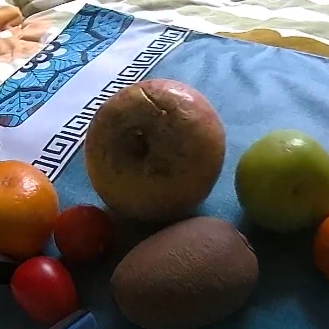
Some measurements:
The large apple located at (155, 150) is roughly 0.07 m across.
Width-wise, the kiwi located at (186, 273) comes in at 0.06 m.
